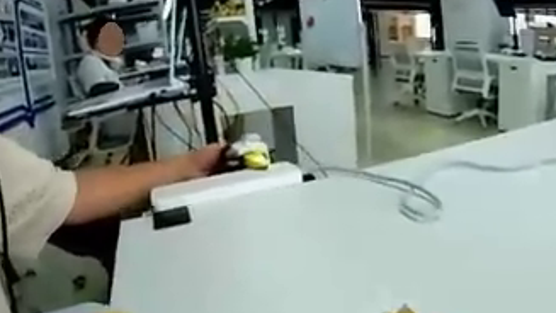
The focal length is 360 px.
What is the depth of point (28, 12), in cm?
285.2
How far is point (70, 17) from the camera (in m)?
4.118
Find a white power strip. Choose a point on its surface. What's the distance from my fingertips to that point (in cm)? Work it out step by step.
Where the fingertips would meet: at (283, 303), depth ~ 12.8 cm
White power strip: at (233, 184), depth ~ 51.4 cm
Ahead = object depth - fingertip depth = 51.4 - 12.8 = 38.6 cm
Right of the fingertips ~ -4.0 cm
Down from the fingertips ~ -1.6 cm
Total distance = sqrt(ahead**2 + right**2 + down**2) = sqrt(38.6**2 + (-4.0)**2 + (-1.6)**2) = 38.8 cm
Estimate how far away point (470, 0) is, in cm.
491.5
